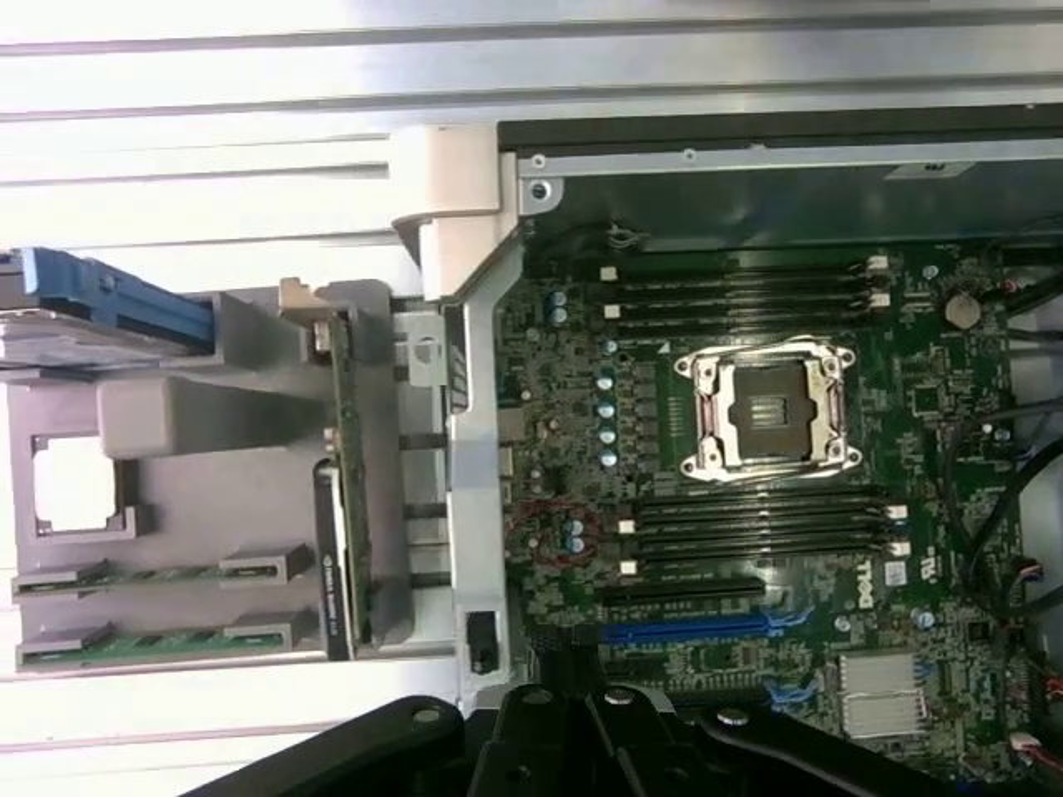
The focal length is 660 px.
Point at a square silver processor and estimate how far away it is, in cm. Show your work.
Pixel: (769, 402)
Endpoints: (696, 415), (842, 405)
Size in the image = sqrt((842 - 696)^2 + (415 - 405)^2) = 146 px
True size: about 8.3 cm
Depth = focal length * true size / size in the image = 660 * 8.3 / 146 = 37.5 cm
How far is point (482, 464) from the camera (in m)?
0.22
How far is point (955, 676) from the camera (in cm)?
36.5
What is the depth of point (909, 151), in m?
0.22
